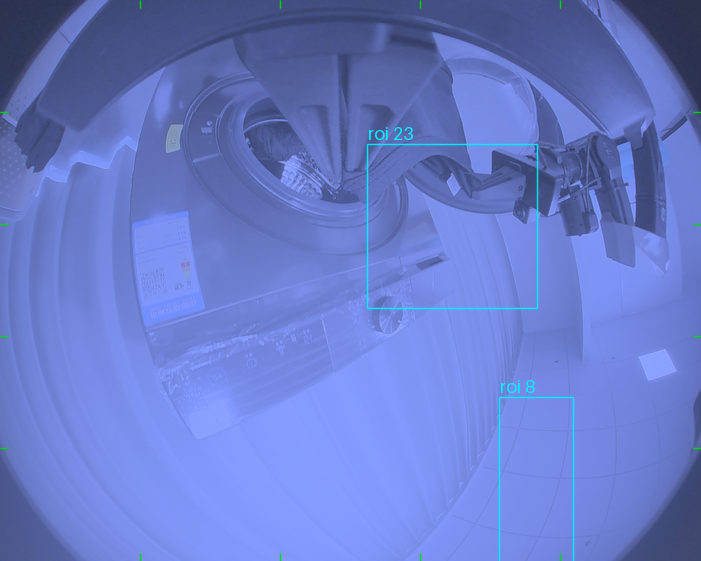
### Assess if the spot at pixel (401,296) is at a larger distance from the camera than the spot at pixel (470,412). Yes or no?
No.

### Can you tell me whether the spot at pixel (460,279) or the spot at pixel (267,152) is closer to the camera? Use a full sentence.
In the depth comparison of the spot at pixel (460,279) and the spot at pixel (267,152), the closer one is the spot at pixel (267,152).

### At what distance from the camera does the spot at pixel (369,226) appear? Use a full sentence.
The range from the camera to the spot at pixel (369,226) is 33.8cm.

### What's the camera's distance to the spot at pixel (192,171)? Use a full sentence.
The estimated depth of the spot at pixel (192,171) from the camera is 17.3cm.

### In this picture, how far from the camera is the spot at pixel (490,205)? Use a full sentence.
Looking through the camera, the spot at pixel (490,205) is about 33.8cm away.

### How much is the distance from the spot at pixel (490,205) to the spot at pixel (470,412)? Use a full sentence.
The vector from the spot at pixel (490,205) to the spot at pixel (470,412) has a length of 166.7cm.

